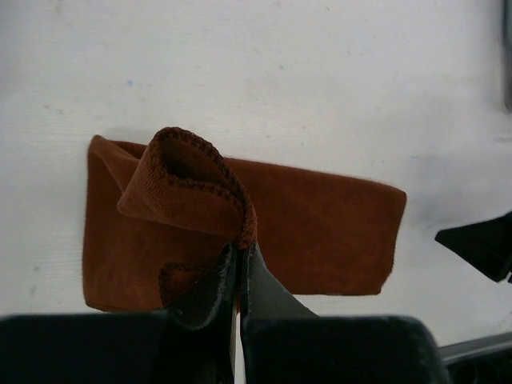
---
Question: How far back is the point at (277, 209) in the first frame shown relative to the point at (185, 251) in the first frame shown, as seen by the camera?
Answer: Approximately 0.17 m.

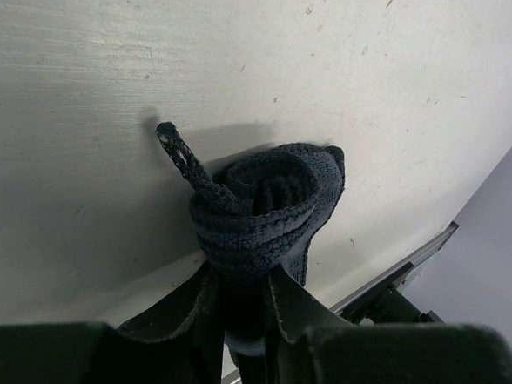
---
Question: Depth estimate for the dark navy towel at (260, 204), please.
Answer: Approximately 0.13 m.

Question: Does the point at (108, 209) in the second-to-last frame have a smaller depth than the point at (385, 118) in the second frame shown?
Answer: No.

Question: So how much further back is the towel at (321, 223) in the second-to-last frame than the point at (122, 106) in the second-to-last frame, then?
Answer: Approximately 0.06 m.

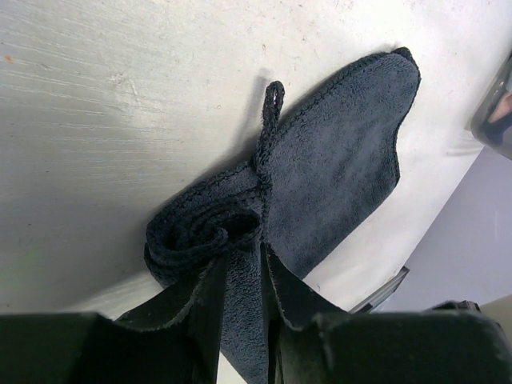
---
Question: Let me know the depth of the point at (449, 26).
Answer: Approximately 0.21 m.

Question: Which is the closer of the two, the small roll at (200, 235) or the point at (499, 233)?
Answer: The small roll at (200, 235).

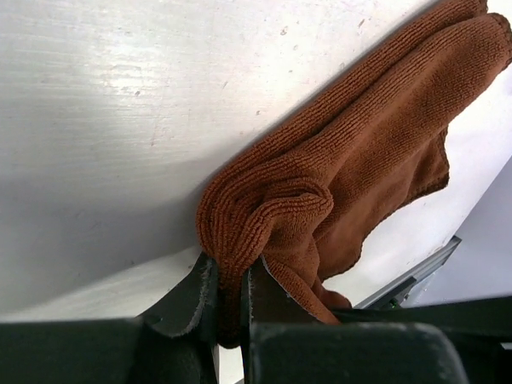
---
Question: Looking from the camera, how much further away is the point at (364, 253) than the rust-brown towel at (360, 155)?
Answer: Approximately 0.16 m.

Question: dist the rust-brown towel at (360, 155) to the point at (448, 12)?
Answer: Approximately 0.08 m.

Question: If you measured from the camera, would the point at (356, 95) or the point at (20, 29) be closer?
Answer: The point at (20, 29).

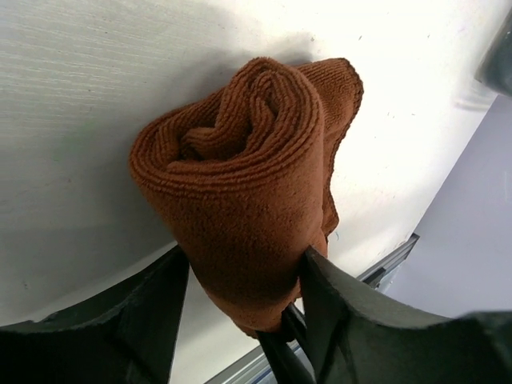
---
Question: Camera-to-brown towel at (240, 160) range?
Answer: Approximately 0.09 m.

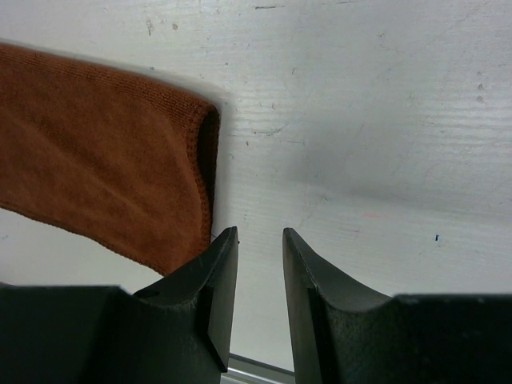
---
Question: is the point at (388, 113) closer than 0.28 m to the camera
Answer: Yes.

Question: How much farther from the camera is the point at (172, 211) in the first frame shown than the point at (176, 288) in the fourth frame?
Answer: 0.06 m.

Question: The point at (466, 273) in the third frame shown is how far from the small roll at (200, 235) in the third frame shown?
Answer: Approximately 0.73 m.

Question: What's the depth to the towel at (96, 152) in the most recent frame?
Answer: Approximately 0.21 m.

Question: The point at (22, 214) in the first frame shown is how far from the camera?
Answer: Approximately 0.29 m.

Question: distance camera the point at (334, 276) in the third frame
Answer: Approximately 0.35 m.

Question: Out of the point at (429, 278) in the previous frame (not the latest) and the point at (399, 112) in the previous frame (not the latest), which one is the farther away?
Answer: The point at (429, 278) in the previous frame (not the latest).

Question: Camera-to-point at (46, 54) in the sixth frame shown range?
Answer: Approximately 0.19 m.

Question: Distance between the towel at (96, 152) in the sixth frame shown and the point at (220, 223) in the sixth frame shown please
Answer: Approximately 0.10 m.

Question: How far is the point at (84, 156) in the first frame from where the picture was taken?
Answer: Approximately 0.30 m.

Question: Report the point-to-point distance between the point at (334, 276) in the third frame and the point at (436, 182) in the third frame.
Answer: Approximately 0.23 m.

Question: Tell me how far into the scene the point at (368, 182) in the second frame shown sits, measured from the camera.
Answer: Approximately 0.23 m.

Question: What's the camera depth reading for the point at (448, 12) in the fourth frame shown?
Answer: Approximately 0.16 m.

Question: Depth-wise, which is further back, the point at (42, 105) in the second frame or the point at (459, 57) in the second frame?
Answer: The point at (459, 57) in the second frame.

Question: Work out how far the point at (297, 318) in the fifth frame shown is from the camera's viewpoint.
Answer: Approximately 0.16 m.

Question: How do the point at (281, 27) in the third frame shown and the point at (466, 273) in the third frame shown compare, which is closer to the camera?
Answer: The point at (281, 27) in the third frame shown.

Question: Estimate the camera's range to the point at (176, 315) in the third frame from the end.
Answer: Approximately 0.07 m.

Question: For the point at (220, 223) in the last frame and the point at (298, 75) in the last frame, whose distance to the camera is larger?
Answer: The point at (220, 223) in the last frame.

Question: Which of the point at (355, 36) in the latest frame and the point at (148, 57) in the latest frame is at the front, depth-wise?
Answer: The point at (355, 36) in the latest frame.

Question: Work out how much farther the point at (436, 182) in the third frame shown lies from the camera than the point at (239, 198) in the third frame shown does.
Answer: Approximately 0.31 m.

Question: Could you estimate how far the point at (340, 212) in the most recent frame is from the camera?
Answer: Approximately 0.18 m.

